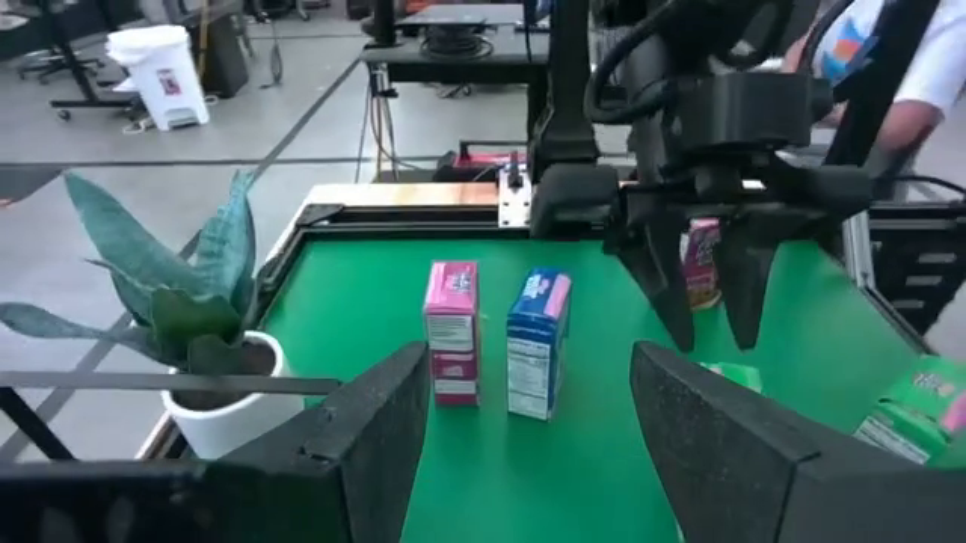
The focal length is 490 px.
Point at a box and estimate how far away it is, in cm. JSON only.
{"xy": [538, 317], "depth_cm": 38.3}
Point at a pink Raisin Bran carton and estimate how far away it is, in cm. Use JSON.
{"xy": [450, 315], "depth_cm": 39.5}
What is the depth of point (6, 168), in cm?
295.2
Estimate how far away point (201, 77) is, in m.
3.747
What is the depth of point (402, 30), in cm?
109.7
